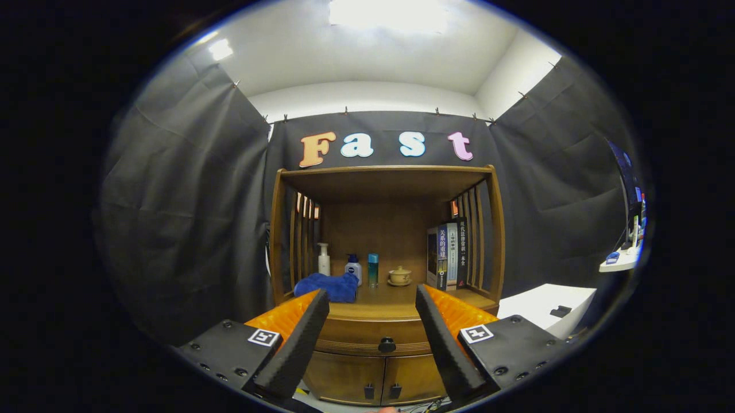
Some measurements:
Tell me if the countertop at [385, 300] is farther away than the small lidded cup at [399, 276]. No.
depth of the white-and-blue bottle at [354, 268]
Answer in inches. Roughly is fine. 26 inches.
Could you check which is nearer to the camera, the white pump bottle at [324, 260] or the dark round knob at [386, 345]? The dark round knob.
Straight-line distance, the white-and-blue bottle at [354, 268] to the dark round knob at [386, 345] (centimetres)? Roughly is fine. 38 centimetres.
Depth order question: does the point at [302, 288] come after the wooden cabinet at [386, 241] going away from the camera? No.
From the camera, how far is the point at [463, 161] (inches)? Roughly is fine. 49 inches.
